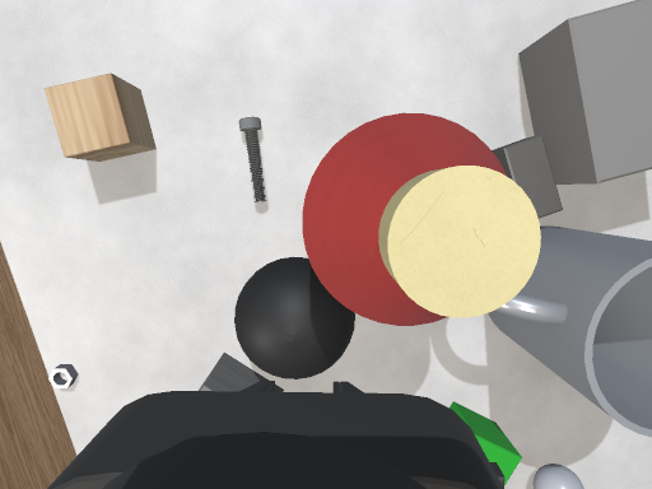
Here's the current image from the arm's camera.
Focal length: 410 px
Q1. Which horizontal and vertical shift centers the end effector on the block at (x=531, y=172), in inches?
A1. Approximately 4.7 in to the right and 3.0 in up.

Q2. Compute the up-down displacement of the ball from the gripper's pointing axis in the tool frame. Give it in inches.
A2. Nudge it 0.3 in up.

Q3. Which one is the hand closer to, the nut or the mug?
A3. It would be the mug.

Q4. what in-plane offset gets the end effector aligned with the block at (x=594, y=93) in the wrist cam view
Give it in inches.
A4. That's 5.2 in to the right and 4.4 in up.

Q5. Does pointing the jaws straight at the bottle require an upward or a downward shift in the gripper camera image?
A5. Needs to go up.

Q6. What's the left-right separation from the fingertips to the surface at (x=522, y=380), in inches?
A6. Something like 5.2 in to the right.

Q7. How far must the end effector move forward until its tips are level with the cube at (x=99, y=119), in inches?
A7. I'd say 3.1 in.

